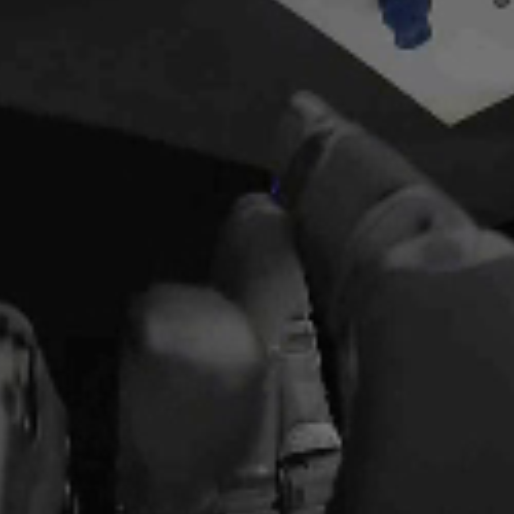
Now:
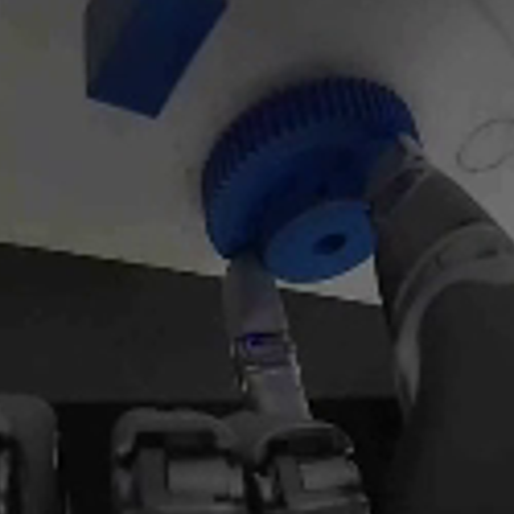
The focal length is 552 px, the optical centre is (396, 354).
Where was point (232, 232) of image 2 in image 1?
out of view
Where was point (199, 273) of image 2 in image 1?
out of view
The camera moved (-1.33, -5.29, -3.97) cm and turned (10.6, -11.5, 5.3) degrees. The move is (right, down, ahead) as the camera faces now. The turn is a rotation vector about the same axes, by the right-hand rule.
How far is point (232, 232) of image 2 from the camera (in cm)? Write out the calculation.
Same point in image 1: out of view, so can't triangulate
Depth by eye ~ 13.5 cm
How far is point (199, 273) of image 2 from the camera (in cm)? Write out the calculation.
Same point in image 1: out of view, so can't triangulate
Depth by eye ~ 17.7 cm
